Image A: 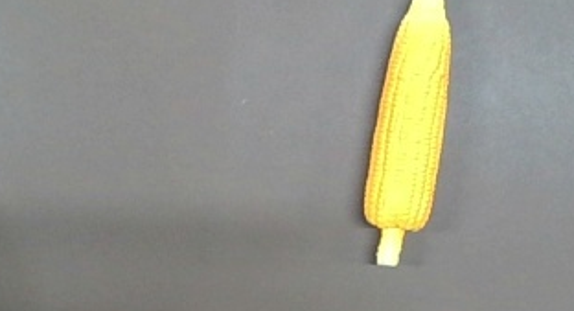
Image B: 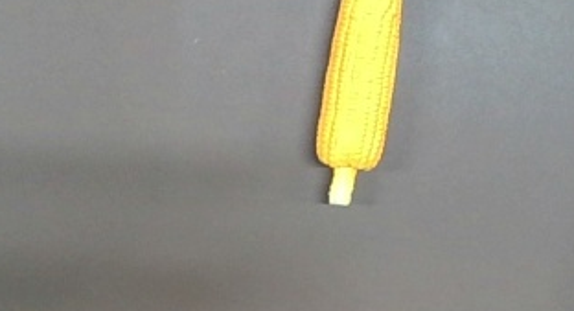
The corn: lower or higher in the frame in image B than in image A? higher
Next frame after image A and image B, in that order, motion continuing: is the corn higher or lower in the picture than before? higher
